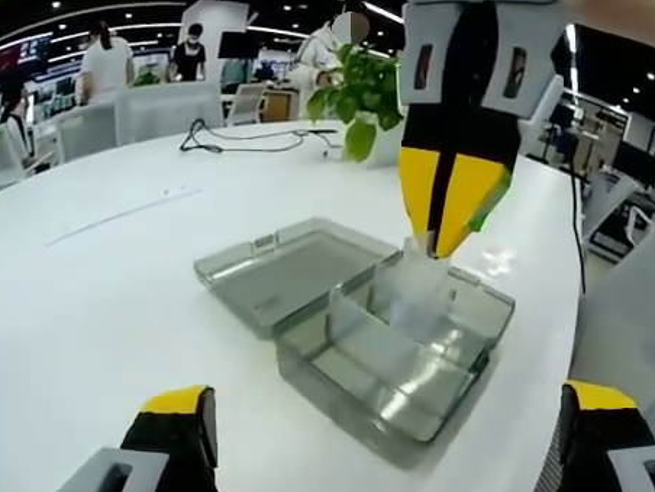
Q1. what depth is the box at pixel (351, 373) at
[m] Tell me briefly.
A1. Roughly 0.206 meters from the viewpoint.

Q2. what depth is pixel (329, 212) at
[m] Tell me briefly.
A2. Roughly 0.449 meters from the viewpoint.

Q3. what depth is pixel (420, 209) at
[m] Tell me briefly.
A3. Roughly 0.126 meters from the viewpoint.

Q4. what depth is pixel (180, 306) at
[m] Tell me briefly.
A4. Roughly 0.252 meters from the viewpoint.

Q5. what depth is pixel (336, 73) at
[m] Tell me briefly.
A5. Roughly 0.688 meters from the viewpoint.

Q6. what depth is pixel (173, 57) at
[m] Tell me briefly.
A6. Roughly 2.906 meters from the viewpoint.

